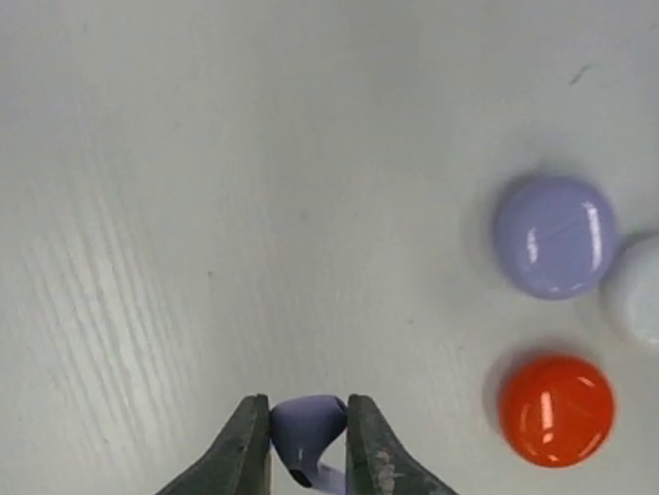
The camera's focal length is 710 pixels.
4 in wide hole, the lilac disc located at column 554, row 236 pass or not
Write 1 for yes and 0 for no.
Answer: 1
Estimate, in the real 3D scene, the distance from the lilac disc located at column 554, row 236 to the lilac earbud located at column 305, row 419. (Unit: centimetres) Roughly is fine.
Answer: 17 cm or so.
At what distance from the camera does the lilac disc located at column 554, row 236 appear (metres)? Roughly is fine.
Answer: Around 0.27 m.
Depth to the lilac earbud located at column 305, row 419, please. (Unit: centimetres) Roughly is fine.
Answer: 14 cm from the camera.
